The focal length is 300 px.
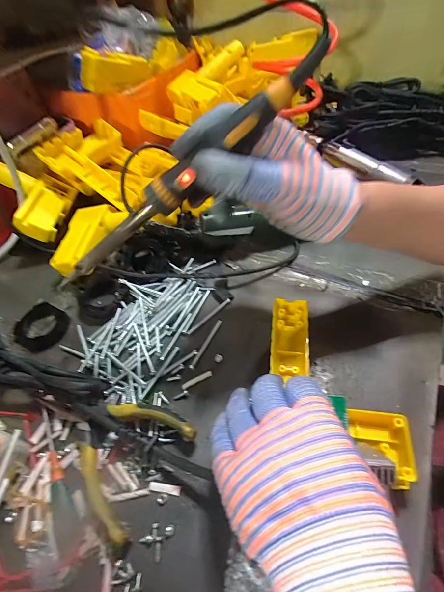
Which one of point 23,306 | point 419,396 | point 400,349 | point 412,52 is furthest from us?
point 412,52

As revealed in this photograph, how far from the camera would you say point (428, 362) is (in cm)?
27.9

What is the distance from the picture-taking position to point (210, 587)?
0.665 ft

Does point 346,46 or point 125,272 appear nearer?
point 125,272

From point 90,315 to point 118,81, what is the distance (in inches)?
14.79

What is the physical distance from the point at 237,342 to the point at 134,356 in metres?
0.108

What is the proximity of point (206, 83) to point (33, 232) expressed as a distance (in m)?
0.355

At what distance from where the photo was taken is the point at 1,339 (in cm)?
34.6

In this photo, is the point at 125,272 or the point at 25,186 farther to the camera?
the point at 25,186

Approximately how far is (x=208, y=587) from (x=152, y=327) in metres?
0.215

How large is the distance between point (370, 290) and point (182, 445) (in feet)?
0.834

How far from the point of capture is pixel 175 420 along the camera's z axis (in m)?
0.250

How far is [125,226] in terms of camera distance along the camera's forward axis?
224mm

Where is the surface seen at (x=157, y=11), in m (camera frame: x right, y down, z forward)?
(-0.125, -0.551, 0.579)

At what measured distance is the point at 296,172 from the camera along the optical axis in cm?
19.8

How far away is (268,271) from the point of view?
1.196ft

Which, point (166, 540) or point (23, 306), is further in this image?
point (23, 306)

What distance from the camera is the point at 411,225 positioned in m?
0.239

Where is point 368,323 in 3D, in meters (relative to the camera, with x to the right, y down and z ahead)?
(0.153, 0.029, 0.314)

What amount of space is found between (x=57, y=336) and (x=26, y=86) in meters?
0.438

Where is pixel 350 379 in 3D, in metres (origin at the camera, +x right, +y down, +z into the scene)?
(0.120, 0.078, 0.279)

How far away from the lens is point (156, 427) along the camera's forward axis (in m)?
0.266

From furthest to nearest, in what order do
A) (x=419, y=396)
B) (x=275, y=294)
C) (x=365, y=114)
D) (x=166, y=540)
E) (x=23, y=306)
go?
(x=365, y=114) → (x=23, y=306) → (x=275, y=294) → (x=419, y=396) → (x=166, y=540)
